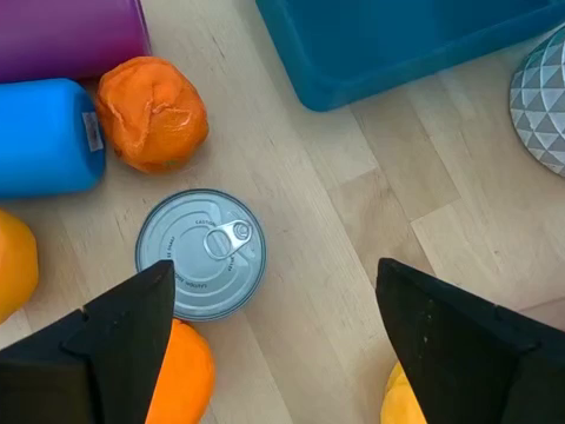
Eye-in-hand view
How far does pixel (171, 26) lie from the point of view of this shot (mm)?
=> 301 millimetres
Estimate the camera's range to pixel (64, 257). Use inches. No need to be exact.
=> 10 inches
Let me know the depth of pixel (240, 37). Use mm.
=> 308 millimetres
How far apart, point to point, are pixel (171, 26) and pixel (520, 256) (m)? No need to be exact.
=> 0.33 metres
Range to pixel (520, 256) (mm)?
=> 312 millimetres
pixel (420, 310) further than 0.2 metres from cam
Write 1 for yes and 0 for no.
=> 0
